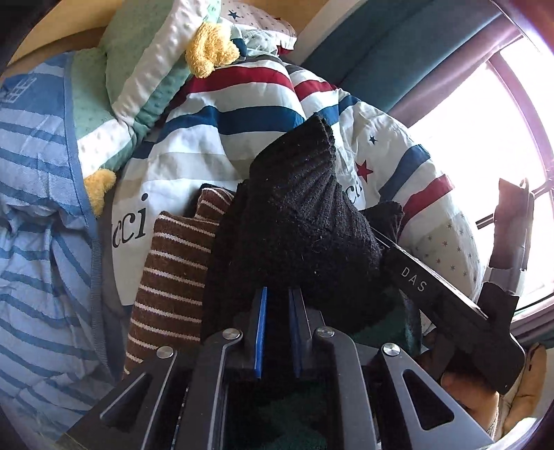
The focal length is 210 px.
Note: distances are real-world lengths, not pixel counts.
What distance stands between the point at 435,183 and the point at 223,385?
417 mm

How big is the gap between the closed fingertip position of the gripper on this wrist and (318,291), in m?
0.029

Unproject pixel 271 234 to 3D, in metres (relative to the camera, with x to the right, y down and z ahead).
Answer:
(-0.001, -0.001, 0.116)

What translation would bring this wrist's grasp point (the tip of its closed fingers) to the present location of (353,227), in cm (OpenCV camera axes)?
(5.2, -4.1, 0.0)

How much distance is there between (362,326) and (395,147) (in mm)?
379

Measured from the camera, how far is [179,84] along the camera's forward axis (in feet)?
0.644

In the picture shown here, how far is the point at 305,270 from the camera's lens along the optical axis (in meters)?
0.117

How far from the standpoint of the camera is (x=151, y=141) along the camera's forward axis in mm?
225

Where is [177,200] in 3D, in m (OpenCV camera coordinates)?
(-0.088, -0.033, 0.180)

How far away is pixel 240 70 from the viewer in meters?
0.212

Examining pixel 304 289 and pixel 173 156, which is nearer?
pixel 304 289

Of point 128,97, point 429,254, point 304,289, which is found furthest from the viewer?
point 429,254

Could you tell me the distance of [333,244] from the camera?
0.407 ft

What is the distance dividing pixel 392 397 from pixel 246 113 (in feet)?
0.885

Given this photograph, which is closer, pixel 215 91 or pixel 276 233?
pixel 276 233

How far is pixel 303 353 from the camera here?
70mm

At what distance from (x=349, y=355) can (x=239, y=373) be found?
0.039m

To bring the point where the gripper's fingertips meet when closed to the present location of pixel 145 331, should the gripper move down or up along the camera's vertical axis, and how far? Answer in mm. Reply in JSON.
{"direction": "down", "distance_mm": 31}

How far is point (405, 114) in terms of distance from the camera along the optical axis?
620 millimetres

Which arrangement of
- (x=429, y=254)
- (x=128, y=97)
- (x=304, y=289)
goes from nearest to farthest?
(x=304, y=289)
(x=128, y=97)
(x=429, y=254)

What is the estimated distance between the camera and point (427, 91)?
49.7 cm

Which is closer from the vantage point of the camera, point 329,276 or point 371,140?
point 329,276

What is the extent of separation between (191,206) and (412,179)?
0.369 metres

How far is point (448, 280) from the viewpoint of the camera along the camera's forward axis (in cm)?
24.8

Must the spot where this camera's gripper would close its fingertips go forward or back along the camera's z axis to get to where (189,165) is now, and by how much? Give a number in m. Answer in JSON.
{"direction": "forward", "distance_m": 0.059}

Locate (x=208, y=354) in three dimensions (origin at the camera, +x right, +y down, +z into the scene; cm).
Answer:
(-2.3, 4.3, 6.6)

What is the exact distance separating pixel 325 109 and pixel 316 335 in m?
0.379
